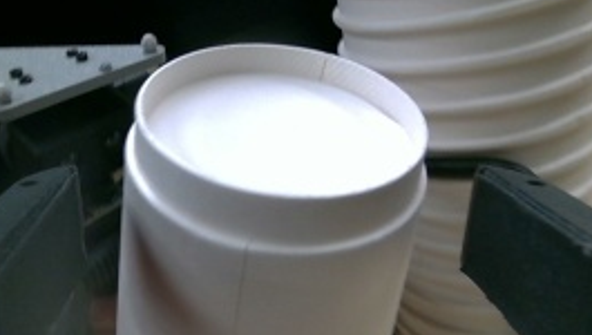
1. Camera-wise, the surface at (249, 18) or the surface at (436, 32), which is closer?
the surface at (436, 32)
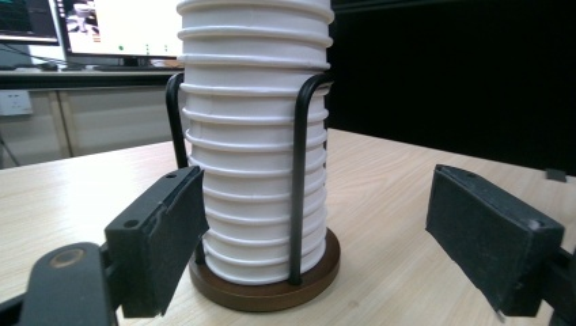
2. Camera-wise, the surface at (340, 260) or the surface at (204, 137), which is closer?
the surface at (204, 137)
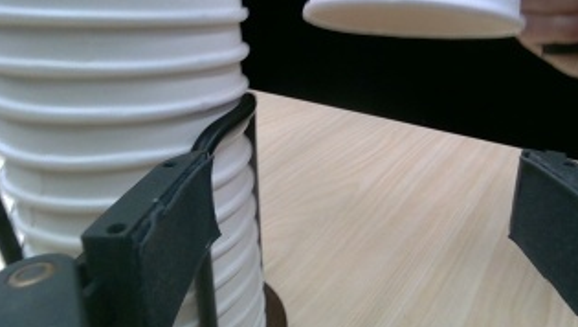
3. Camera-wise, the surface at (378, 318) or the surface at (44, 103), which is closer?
the surface at (44, 103)
